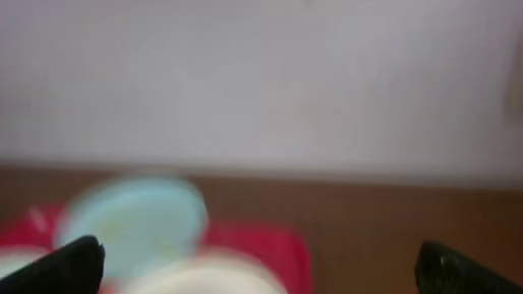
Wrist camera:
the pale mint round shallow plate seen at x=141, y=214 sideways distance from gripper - Left 6.5 in.
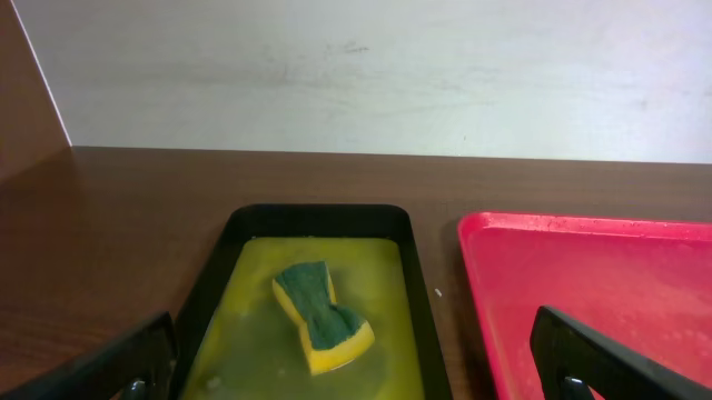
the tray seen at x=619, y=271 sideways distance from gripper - Right 10.6 in.
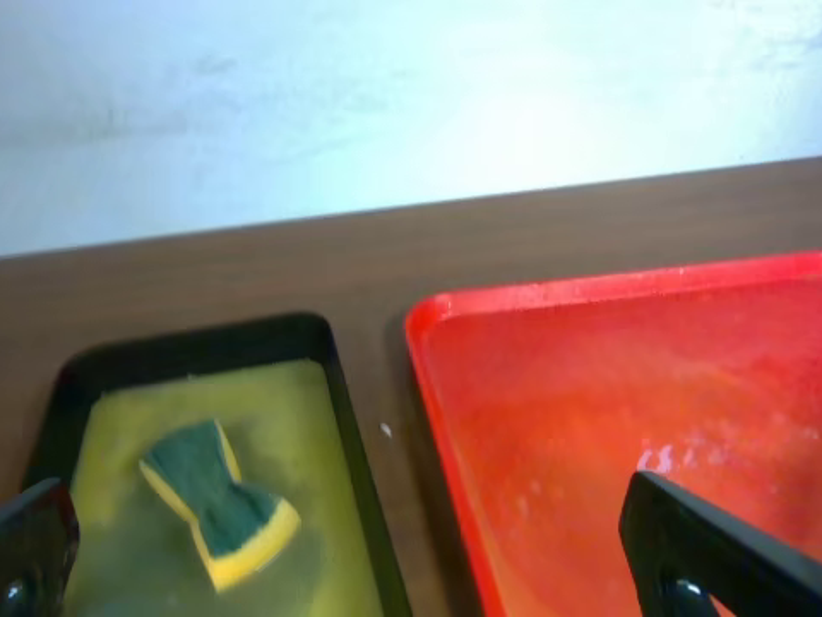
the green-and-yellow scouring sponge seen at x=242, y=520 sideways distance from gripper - Left 2.2 in.
